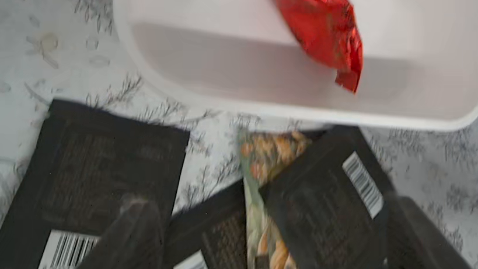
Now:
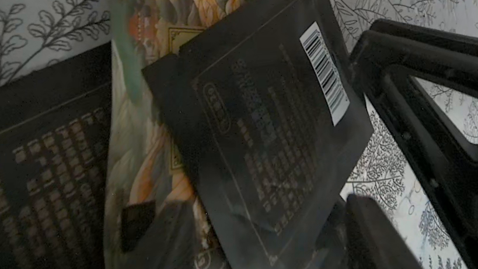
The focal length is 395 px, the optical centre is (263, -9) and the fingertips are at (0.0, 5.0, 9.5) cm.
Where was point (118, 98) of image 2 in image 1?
[248, 204]
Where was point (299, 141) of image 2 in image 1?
[346, 226]
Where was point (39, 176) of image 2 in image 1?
[221, 240]
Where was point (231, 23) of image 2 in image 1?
[300, 161]
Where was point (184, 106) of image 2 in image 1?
[277, 207]
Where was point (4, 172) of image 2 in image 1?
[209, 237]
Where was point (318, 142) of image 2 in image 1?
[359, 227]
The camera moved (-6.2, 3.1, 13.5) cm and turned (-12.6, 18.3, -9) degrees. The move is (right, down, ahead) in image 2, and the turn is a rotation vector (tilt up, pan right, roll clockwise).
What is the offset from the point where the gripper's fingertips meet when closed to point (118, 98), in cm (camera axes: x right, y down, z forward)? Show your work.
In image 1: (248, 204)
Lens distortion: small
Corrected for the turn = (248, 204) rotated by (12.6, -18.3, 9) degrees = (96, 99)
Disparity in x = 96 - 118 = -22 px
Pixels from centre = 96 - 263 = -167 px
Depth = (focal length * move right - pixels from centre * move ahead) / disparity = (395 * (-6.2) - (-167) * 13.5) / (-22) = (-2449 - (-2254.5)) / (-22) = -194.5 / (-22) = 8.8 cm
Right of the camera ~ -3.2 cm
Down from the camera ~ 2.2 cm
Offset = (right, down, depth) - fingertips = (-3.2, 2.2, 8.8) - (0.0, 5.0, 9.5) = (-3.2, -2.8, -0.7) cm
Is that point where the fingertips would close? no
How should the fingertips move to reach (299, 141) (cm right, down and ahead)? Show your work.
In image 1: (346, 226)
Lens distortion: small
Corrected for the turn = (346, 226) rotated by (12.6, -18.3, 9) degrees = (189, 119)
Disparity in x = 189 - 299 = -110 px
Pixels from centre = 189 - 263 = -74 px
Depth = (focal length * move right - pixels from centre * move ahead) / disparity = (395 * (-6.2) - (-74) * 13.5) / (-110) = (-2449 - (-999)) / (-110) = -1450 / (-110) = 13.2 cm
Right of the camera ~ 1.2 cm
Down from the camera ~ 4.7 cm
Offset = (right, down, depth) - fingertips = (1.2, 4.7, 13.2) - (0.0, 5.0, 9.5) = (1.2, -0.3, 3.7) cm
Is that point where the fingertips would close? no
